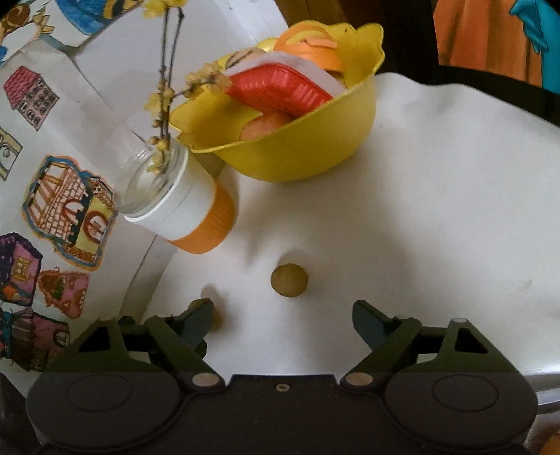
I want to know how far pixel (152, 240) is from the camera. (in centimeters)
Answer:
The depth is 26.9 centimeters.
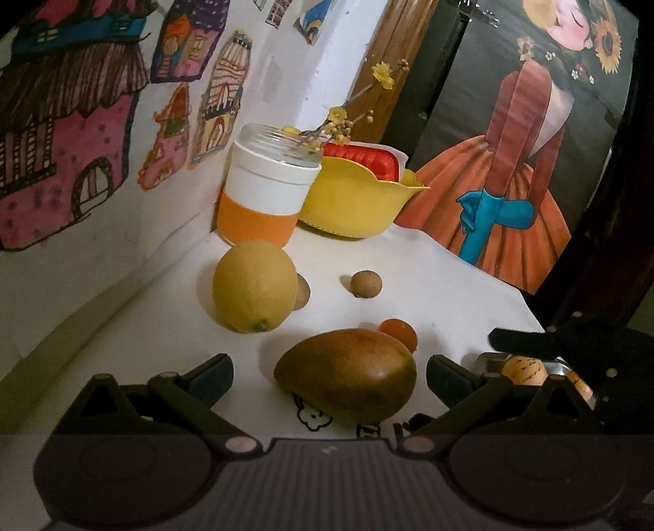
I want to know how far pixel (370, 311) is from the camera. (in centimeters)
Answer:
The depth is 27.1 centimeters.
